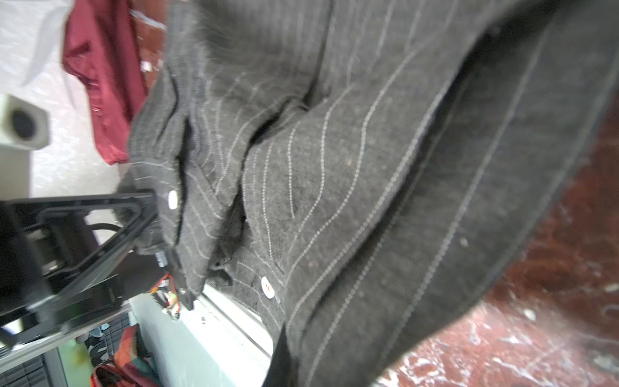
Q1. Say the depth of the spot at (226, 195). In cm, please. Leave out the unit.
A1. 12.7

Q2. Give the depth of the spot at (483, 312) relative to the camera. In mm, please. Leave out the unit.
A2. 108

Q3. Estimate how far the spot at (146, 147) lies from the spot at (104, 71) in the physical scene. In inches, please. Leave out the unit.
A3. 9.6

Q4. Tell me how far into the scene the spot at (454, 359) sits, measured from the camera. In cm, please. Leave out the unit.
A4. 11.9

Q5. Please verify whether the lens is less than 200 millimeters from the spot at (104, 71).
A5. no

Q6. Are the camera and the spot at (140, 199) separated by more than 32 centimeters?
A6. no

